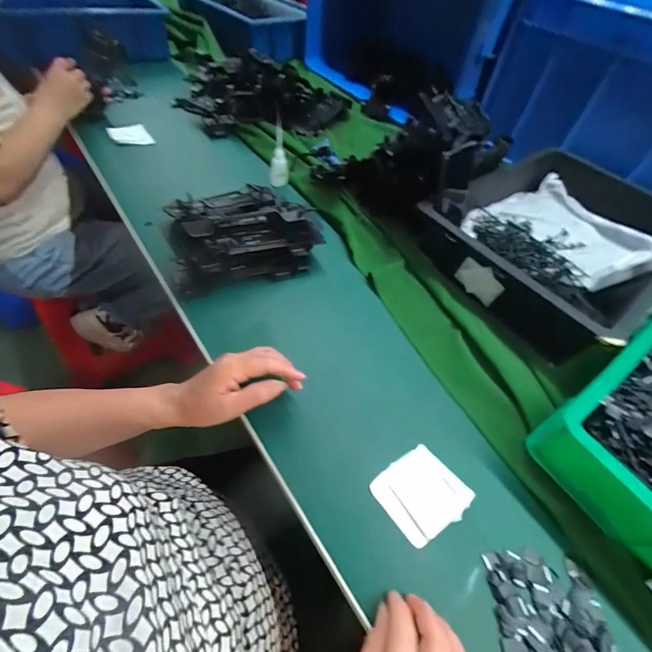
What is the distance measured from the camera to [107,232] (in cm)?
73.4

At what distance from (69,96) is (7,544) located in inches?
33.91

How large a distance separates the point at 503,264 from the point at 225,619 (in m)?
0.49

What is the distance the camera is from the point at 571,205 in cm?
70.2

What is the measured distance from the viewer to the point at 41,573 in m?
0.17

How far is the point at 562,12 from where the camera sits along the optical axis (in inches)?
22.50

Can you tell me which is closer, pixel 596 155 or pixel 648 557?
pixel 648 557

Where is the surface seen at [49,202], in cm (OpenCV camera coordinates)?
(-57.7, -25.7, 70.2)

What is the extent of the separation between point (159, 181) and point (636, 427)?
3.118 ft

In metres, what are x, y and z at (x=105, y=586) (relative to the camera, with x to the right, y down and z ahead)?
(-0.127, 0.149, 0.193)

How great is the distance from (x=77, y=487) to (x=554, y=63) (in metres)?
0.93

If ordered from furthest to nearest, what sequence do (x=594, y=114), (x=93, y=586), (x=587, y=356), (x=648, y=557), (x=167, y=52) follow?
1. (x=167, y=52)
2. (x=594, y=114)
3. (x=587, y=356)
4. (x=648, y=557)
5. (x=93, y=586)

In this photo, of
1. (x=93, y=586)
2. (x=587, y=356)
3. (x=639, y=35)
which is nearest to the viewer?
(x=93, y=586)

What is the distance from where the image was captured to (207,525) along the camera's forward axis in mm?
341

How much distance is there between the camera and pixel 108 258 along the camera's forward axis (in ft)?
2.56

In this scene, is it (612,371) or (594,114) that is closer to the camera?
(612,371)

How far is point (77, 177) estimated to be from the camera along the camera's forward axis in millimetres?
800

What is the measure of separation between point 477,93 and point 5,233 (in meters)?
1.03

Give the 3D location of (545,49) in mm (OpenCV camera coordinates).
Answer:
(401, -505, 615)

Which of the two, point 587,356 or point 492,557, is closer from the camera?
point 492,557

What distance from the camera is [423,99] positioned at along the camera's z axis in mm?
429

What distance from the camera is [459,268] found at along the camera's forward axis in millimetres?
507

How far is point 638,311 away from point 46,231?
1036mm
